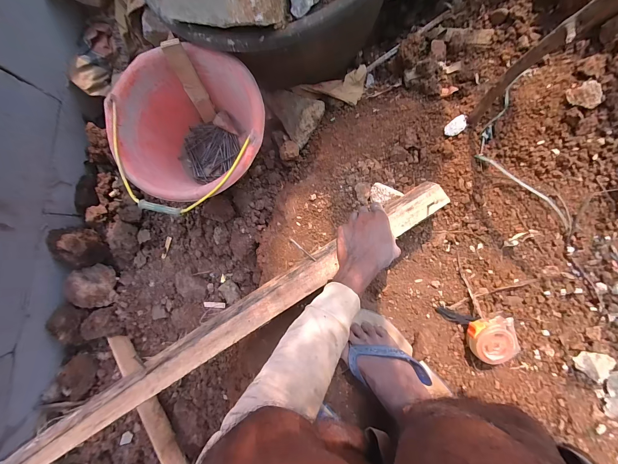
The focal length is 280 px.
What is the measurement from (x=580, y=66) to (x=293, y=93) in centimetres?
57.2

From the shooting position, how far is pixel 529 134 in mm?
543

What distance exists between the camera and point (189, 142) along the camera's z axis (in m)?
0.717

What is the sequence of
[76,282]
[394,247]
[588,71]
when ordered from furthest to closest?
[76,282] > [588,71] > [394,247]

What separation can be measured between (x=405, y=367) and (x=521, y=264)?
301 mm

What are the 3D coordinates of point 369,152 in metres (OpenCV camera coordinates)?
(0.128, -0.168, 0.591)

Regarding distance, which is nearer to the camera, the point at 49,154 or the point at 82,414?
the point at 82,414

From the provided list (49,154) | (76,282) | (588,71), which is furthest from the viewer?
(76,282)

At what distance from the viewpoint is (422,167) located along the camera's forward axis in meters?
0.565

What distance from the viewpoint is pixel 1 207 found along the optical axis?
58.5cm

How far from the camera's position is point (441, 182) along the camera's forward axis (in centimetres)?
55.1

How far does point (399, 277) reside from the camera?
1.812ft

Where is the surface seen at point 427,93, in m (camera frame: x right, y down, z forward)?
(0.293, -0.340, 0.687)

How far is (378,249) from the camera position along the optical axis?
0.424 meters

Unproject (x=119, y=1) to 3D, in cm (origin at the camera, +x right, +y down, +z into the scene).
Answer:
(-46.5, -56.5, 68.2)

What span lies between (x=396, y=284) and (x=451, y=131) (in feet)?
1.048

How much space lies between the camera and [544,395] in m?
0.534

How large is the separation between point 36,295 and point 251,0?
2.844ft

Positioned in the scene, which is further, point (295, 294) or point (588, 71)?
point (588, 71)

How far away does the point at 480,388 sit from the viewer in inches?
21.09

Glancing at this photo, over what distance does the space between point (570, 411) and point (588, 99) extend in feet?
1.916

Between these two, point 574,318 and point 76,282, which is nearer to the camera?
point 574,318

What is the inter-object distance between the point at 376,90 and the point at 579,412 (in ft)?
2.686
